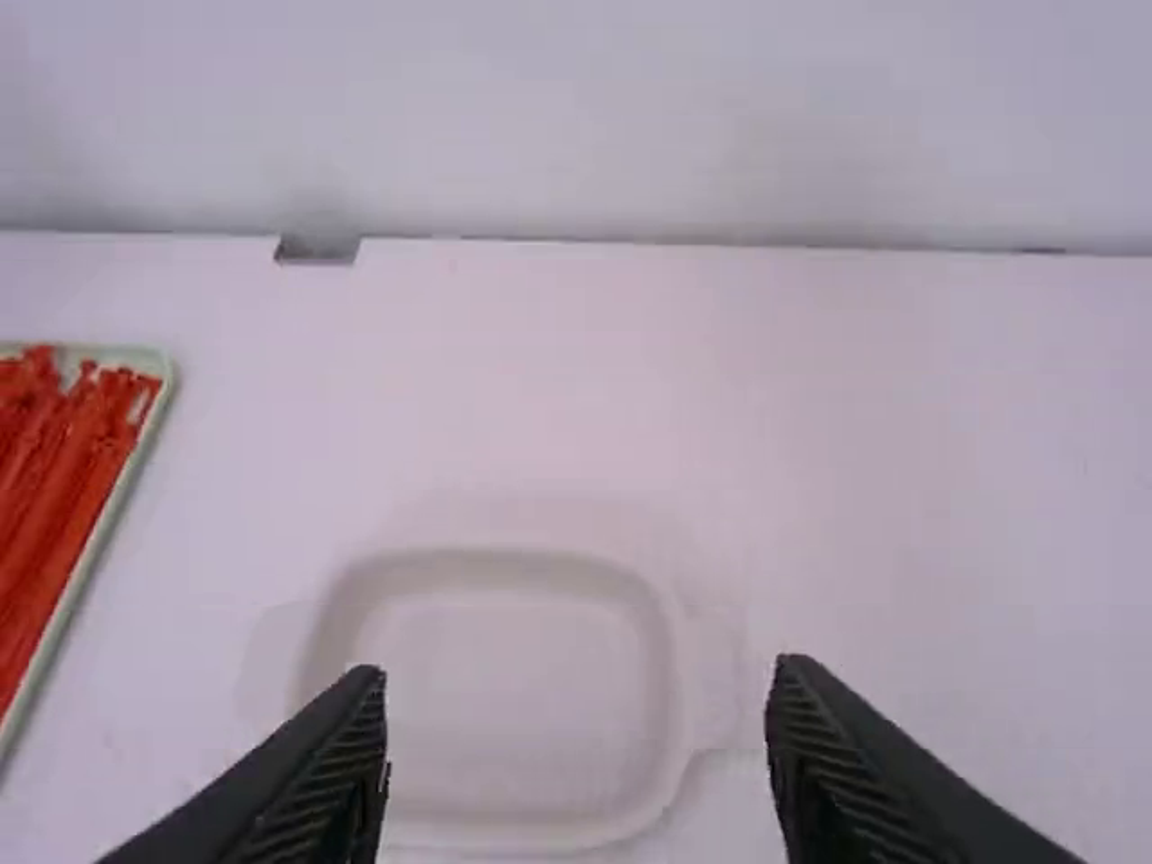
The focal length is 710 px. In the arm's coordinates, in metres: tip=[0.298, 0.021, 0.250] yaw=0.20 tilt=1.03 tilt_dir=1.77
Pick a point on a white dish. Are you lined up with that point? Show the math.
White dish: pixel (495, 711)
Going straight down, the gripper lands at: (594, 836)
Gap right in the image ≈ -0.050 m
Gap up in the image ≈ 0.059 m
Image right, in the arm's axes = (cos(yaw), sin(yaw)) = (cos(0.20), sin(0.20)) = (0.980, 0.199)
Image up, in the arm's axes = (-sin(yaw), cos(yaw)) = (-0.199, 0.980)
Move = gap right × image right + gap up × image up = -0.050 × (0.980, 0.199) + 0.059 × (-0.199, 0.980) = (-0.061, 0.048) m
Target = tip + move = (0.298, 0.021) + (-0.061, 0.048) = (0.237, 0.069) m
Distance to move = √((-0.061)² + 0.048²) = 0.078 m
Lined up (within 0.02 m)? 0.078 ≥ 0.02, so no
